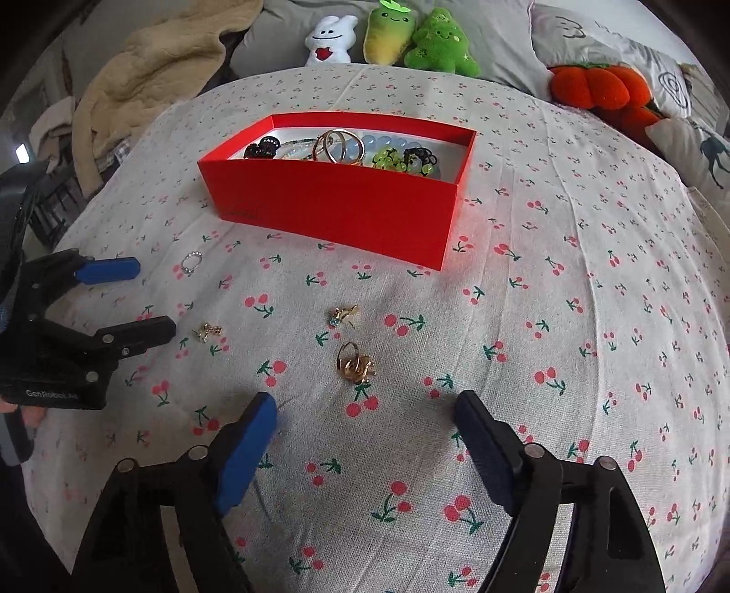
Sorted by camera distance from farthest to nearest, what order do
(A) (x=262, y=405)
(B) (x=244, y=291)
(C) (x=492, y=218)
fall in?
(C) (x=492, y=218), (B) (x=244, y=291), (A) (x=262, y=405)

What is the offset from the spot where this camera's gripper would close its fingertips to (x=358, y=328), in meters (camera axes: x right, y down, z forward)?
(-0.005, -0.033, 0.006)

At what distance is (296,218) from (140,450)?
161 mm

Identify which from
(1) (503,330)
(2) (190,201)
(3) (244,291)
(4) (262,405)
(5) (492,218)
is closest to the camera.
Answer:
(4) (262,405)

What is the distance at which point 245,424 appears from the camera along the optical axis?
8.4 centimetres

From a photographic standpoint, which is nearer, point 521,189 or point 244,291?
point 244,291

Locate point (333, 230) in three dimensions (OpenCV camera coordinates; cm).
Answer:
(-2.0, -5.4, 16.1)

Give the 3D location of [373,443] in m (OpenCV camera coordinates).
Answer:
(0.003, 0.048, 0.104)

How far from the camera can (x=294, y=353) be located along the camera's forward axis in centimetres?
13.0

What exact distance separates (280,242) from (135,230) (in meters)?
0.17

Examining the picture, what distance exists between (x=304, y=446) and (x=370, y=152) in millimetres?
177

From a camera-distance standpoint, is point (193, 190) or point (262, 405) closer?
point (262, 405)

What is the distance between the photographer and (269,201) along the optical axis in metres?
0.16

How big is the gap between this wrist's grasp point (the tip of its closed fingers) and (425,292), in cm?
6.0

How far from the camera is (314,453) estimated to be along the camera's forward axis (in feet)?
0.33

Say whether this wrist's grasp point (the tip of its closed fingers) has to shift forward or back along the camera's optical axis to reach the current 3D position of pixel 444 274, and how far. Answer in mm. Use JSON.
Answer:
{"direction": "forward", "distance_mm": 20}

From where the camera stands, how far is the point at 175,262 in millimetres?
169

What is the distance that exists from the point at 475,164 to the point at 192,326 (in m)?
0.25

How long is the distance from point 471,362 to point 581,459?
7.6 cm

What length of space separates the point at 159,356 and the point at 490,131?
39.2 centimetres

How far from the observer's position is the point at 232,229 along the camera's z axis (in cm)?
18.4

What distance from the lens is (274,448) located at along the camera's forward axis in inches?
4.06

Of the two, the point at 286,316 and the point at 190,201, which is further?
the point at 190,201

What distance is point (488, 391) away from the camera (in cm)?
11.3

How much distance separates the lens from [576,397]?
0.350ft

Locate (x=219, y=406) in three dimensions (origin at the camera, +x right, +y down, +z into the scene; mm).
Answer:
(-68, 40, 113)

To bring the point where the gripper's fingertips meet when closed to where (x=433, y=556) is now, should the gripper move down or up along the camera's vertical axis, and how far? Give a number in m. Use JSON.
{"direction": "down", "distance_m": 0.049}
